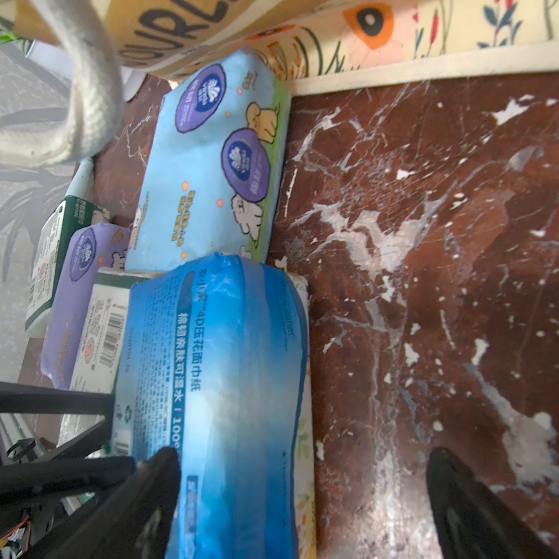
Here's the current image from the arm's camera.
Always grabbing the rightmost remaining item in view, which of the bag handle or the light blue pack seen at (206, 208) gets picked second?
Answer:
The bag handle.
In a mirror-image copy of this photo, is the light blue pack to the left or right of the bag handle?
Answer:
Left.
